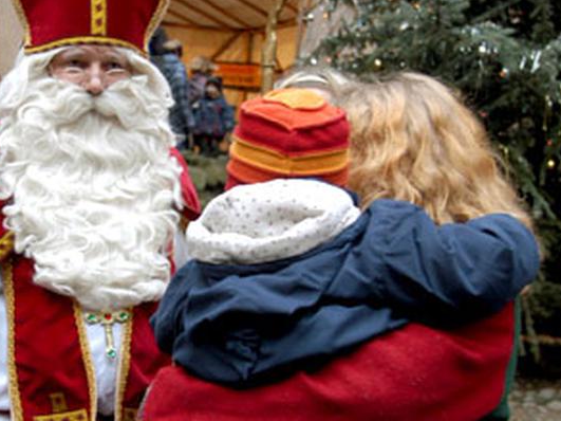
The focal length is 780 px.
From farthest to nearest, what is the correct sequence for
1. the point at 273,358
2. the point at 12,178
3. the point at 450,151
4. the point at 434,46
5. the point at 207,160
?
the point at 207,160
the point at 434,46
the point at 12,178
the point at 450,151
the point at 273,358

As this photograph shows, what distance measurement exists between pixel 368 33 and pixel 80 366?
3187mm

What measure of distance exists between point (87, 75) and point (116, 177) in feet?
0.93

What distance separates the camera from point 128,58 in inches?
84.2

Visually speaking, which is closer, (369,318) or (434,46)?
(369,318)

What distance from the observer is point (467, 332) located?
3.87 feet

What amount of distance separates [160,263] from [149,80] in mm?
527

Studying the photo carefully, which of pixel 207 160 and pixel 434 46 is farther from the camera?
pixel 207 160

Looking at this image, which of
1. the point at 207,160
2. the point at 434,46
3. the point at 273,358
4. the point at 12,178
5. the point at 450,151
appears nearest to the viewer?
the point at 273,358

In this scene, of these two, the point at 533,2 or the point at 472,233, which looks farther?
the point at 533,2

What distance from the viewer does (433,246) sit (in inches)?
44.3

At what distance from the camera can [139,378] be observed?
1976 millimetres

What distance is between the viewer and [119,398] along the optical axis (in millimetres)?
1964

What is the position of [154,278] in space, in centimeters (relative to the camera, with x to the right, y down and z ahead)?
(-33, 18, 205)

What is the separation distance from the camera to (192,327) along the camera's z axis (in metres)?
1.13

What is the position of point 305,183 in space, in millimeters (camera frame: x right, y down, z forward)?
(38, -41, 1188)

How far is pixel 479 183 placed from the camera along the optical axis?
140 cm

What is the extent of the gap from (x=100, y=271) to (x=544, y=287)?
10.4 feet

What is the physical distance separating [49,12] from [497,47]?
2.57 m

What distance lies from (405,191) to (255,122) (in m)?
0.30

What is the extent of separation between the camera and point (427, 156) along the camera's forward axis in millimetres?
1386

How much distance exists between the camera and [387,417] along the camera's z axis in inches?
44.0

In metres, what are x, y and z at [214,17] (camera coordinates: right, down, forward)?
(-0.91, -2.67, 10.75)
